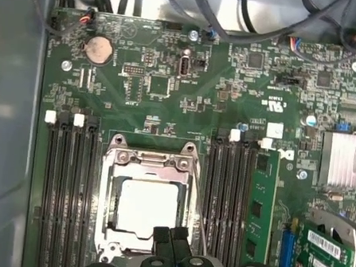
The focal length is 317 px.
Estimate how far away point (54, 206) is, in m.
0.240
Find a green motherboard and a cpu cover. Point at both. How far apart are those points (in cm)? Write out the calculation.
Green motherboard: pixel (154, 84), depth ≈ 24.6 cm
Cpu cover: pixel (108, 199), depth ≈ 23.9 cm
Gap in the image plane ≈ 9.5 cm
Depth gap = 24.6 - 23.9 = 0.7 cm
Total distance = √(gap in the image plane² + depth gap²) = √(9.5² + 0.7²) = 9.5 cm
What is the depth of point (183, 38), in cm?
24.7
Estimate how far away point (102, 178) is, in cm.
24.2
